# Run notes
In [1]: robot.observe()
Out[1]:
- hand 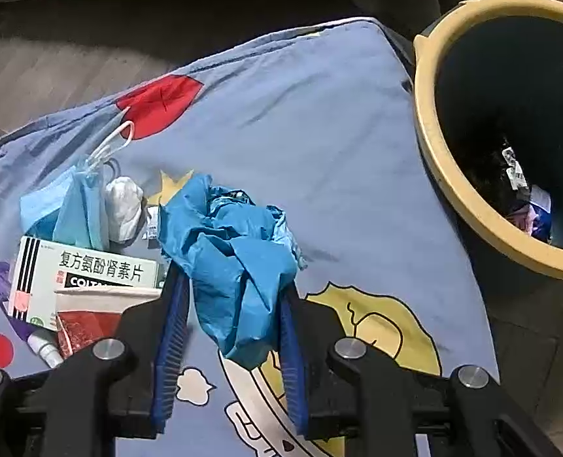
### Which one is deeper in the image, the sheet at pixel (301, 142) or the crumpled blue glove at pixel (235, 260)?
The sheet

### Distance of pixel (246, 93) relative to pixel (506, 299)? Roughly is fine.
Approximately 40 cm

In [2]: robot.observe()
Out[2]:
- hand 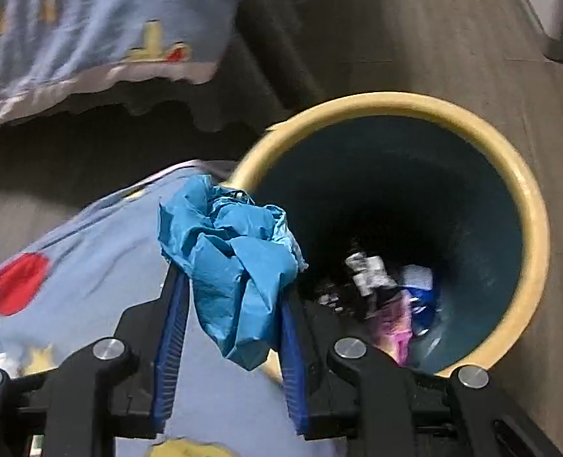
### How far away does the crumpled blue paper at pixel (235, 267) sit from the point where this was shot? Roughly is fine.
Approximately 11 cm

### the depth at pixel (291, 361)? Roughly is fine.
Approximately 9 cm

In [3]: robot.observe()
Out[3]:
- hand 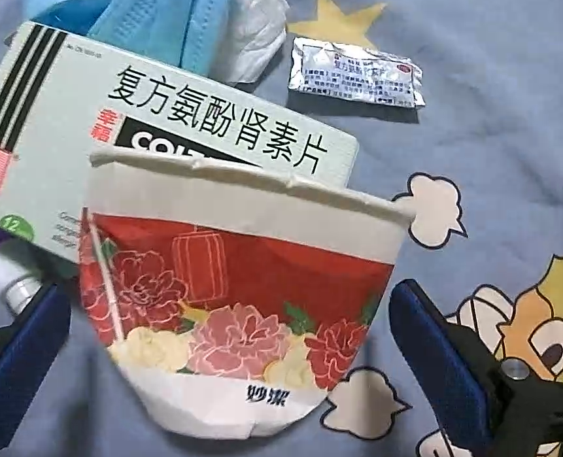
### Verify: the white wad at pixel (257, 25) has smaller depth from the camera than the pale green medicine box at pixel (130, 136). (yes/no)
No

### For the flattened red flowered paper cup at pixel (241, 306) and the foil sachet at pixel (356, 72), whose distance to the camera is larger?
The foil sachet

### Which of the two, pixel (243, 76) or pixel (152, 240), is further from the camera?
Pixel (243, 76)

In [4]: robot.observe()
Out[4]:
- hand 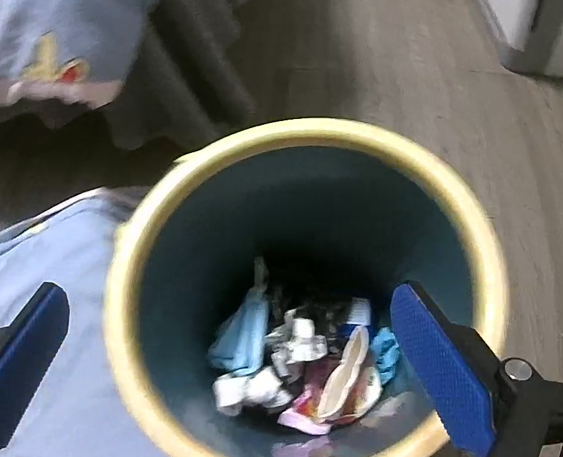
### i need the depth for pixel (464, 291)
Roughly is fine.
Approximately 26 cm

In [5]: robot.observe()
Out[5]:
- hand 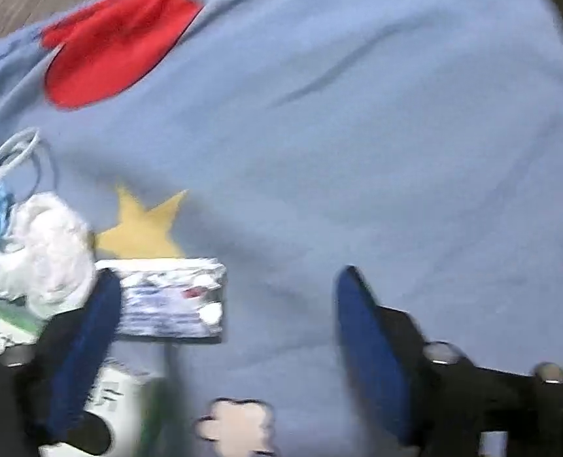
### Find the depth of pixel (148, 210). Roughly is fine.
Approximately 16 cm

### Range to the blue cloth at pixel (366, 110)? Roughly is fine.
Approximately 15 cm

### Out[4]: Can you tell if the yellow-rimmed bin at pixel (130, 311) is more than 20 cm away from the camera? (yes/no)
Yes

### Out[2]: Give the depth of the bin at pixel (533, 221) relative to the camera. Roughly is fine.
Approximately 26 cm

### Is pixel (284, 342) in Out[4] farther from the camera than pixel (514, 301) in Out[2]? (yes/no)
Yes

